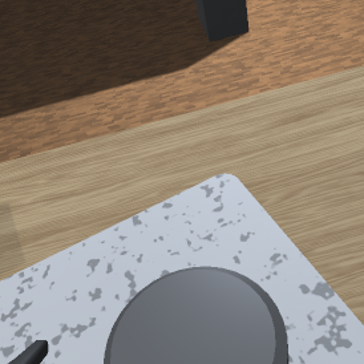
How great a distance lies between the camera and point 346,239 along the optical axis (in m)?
0.292

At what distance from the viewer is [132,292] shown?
11.90 inches

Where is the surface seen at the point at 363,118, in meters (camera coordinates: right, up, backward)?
(0.171, 0.059, -0.380)

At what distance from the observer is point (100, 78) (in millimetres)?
2263

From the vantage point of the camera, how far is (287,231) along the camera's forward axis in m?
0.309

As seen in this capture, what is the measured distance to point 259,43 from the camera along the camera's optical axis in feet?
7.170

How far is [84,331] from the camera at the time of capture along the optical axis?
289mm

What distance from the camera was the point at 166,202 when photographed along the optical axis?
0.359m

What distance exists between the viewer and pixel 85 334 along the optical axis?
287mm

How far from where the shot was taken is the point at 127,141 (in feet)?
1.422
